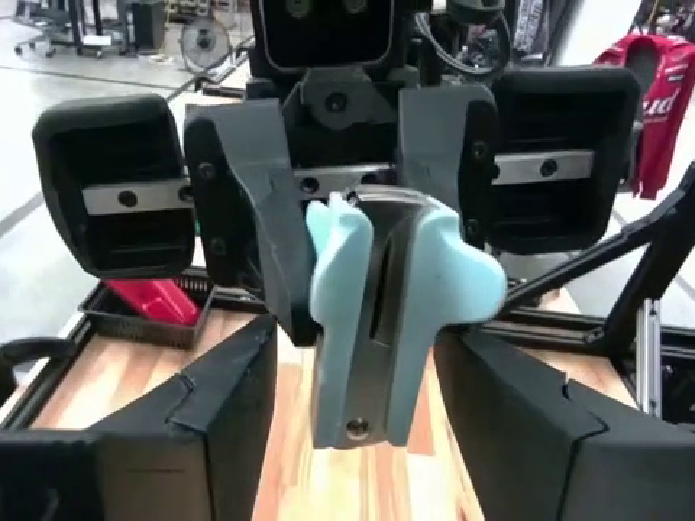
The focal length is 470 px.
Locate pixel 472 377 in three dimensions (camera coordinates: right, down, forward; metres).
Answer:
(0.023, 0.022, 0.088)

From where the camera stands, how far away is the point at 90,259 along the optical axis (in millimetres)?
158

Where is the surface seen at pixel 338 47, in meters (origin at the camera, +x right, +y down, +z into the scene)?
(-0.004, -0.077, 0.168)

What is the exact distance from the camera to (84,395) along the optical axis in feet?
1.702

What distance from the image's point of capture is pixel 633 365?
2.272 ft

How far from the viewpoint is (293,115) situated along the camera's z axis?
0.162 metres

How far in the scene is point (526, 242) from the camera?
0.175 meters

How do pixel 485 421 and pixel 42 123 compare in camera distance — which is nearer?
pixel 485 421

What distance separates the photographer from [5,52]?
14.737 ft

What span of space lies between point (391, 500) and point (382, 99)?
17.13 inches

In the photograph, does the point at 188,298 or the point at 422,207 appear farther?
the point at 188,298

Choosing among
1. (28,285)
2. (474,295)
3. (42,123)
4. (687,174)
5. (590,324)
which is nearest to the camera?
(474,295)

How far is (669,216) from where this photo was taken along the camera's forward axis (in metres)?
0.625

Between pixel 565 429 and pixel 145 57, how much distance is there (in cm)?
589.7

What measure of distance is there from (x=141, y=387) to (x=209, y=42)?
4.973 metres

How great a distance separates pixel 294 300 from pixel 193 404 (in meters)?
0.031

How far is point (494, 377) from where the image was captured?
3.15 inches

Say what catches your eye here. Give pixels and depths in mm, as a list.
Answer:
- staple remover (390, 311): 87 mm
